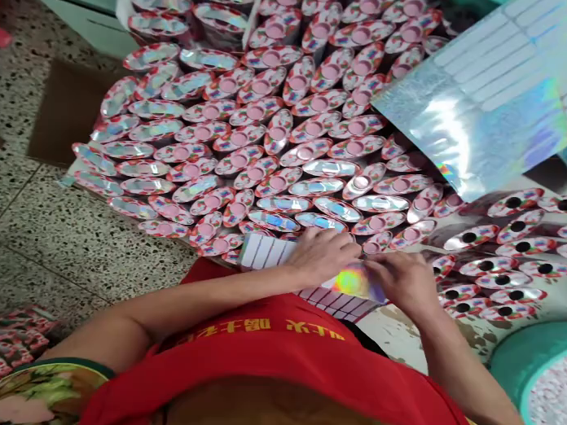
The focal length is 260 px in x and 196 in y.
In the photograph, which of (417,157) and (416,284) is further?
(417,157)

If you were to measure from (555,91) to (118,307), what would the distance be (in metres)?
0.62

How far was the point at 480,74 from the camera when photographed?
0.38m

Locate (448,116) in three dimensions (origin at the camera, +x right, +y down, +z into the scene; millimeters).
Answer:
(218, -164, 389)

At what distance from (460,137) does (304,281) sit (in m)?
0.33

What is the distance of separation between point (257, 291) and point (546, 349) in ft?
1.64

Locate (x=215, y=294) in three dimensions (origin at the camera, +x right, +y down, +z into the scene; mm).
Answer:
(-81, 129, 280)

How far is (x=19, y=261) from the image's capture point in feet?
3.61

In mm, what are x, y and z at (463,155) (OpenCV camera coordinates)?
(250, -101, 399)

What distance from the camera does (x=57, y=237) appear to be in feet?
3.58

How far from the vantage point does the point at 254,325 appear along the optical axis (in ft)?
0.87

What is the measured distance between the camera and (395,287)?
0.34 m

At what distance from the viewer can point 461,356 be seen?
0.942 ft

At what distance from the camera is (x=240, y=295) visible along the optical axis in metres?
0.29

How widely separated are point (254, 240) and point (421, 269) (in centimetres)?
24.2

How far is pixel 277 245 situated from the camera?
39.8 cm

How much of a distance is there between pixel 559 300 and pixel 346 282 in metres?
0.46

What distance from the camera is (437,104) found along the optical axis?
1.278ft

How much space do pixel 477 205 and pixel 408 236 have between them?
0.457 ft
